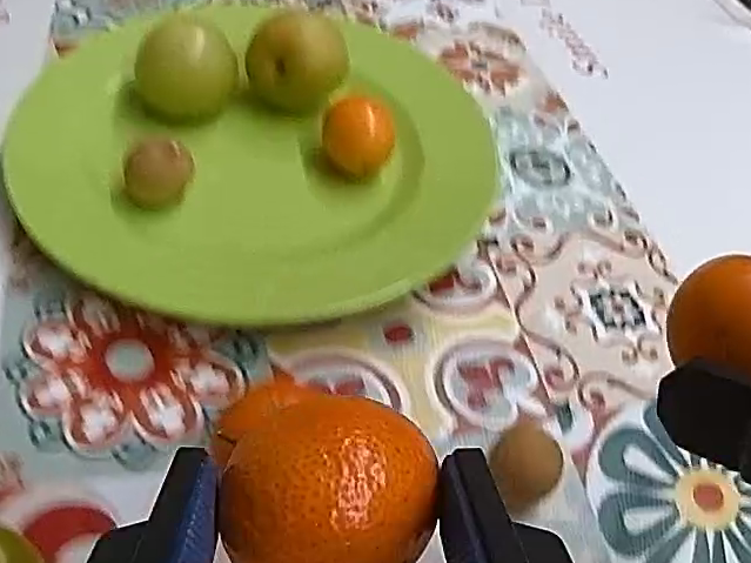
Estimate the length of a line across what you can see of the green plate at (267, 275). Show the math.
Real size ≈ 20.8 cm
Edges: (1, 165), (496, 178)
Size in pixels = √((496 − 1)² + (178 − 165)²) = 495 px
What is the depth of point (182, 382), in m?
0.243
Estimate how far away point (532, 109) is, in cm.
37.7
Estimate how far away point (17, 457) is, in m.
0.216
